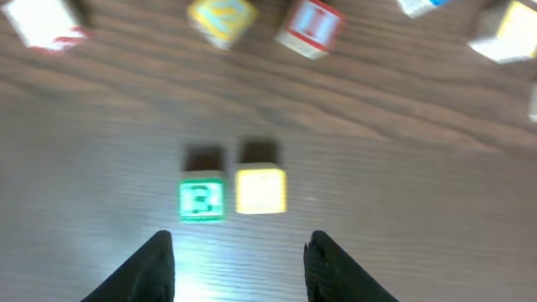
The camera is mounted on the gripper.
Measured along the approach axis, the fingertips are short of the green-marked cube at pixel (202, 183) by 0.120 metres.
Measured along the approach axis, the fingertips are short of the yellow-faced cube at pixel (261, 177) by 0.125 metres.
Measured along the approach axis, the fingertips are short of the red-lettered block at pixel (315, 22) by 0.169 metres.
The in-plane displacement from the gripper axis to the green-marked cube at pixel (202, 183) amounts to 0.022 metres to the left and 0.062 metres down.
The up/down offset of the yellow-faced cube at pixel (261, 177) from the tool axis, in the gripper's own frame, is 0.060 metres down.
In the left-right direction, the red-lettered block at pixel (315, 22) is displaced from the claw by 0.053 metres to the right.
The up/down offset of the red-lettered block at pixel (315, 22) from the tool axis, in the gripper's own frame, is 0.035 metres up.
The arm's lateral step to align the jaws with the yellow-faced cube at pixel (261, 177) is 0.017 metres to the right.
